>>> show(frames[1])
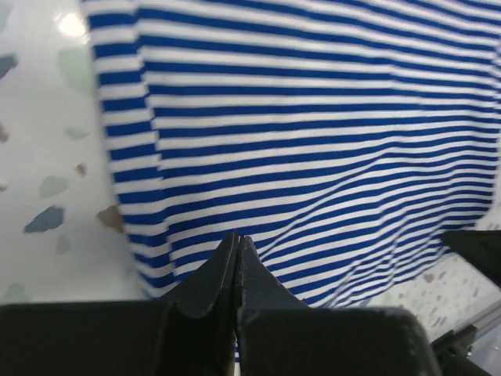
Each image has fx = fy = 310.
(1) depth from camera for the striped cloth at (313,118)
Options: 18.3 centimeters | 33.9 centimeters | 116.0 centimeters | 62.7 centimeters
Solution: 18.3 centimeters
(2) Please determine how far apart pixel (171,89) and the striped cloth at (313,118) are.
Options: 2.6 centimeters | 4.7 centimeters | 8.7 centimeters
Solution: 8.7 centimeters
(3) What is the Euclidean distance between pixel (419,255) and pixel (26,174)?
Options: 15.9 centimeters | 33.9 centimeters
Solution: 33.9 centimeters
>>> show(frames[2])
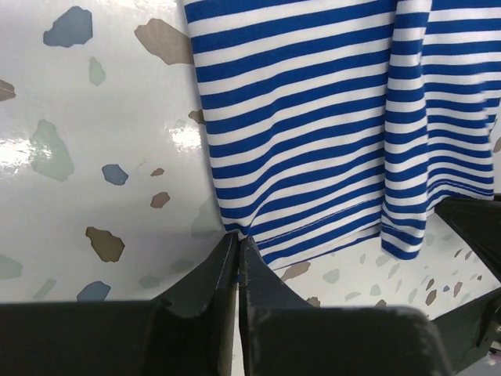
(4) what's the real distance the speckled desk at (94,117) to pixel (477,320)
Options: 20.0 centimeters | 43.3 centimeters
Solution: 43.3 centimeters
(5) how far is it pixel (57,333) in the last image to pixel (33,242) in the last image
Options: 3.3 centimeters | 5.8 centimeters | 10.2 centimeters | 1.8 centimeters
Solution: 10.2 centimeters
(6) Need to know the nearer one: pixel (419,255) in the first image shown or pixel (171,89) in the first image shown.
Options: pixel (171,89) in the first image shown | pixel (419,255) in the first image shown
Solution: pixel (171,89) in the first image shown
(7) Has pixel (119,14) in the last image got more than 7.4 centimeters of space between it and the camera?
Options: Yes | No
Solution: Yes
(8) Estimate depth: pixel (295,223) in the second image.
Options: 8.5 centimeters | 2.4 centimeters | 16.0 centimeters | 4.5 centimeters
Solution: 16.0 centimeters
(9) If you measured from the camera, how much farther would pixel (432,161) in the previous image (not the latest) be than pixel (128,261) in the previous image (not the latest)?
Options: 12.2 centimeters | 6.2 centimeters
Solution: 12.2 centimeters
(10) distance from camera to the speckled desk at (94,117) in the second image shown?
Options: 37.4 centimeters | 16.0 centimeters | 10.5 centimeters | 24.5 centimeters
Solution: 10.5 centimeters
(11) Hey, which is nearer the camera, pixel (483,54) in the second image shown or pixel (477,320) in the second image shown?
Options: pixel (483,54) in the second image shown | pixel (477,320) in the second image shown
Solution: pixel (483,54) in the second image shown
